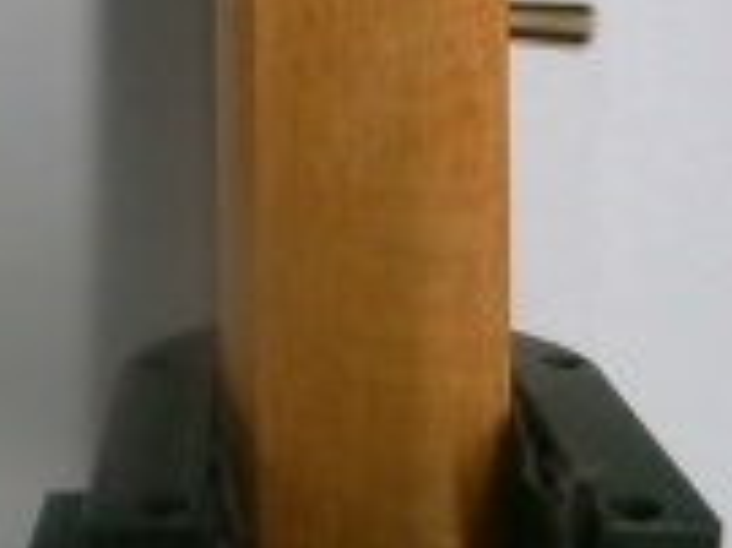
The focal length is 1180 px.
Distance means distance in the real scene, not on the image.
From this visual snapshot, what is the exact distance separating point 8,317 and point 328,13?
11.5cm

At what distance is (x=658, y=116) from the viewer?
28.0 cm

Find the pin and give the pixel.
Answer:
[550,24]

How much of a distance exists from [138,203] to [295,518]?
0.12 meters

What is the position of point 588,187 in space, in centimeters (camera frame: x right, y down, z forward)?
(4.7, -1.8, 26.4)

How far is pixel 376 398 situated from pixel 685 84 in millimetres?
226

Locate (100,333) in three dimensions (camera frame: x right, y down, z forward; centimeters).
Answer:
(-4.4, 1.0, 19.0)

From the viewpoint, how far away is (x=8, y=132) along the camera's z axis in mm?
183

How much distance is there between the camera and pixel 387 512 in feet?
0.26

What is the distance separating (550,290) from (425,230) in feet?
0.58

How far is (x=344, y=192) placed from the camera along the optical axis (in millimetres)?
81

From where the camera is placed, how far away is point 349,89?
0.267ft

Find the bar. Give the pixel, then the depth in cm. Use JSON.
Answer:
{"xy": [366, 219], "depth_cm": 8.1}

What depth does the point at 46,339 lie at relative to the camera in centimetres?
18.4

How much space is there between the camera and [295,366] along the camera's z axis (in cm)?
8.0

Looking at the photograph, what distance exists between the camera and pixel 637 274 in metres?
0.27
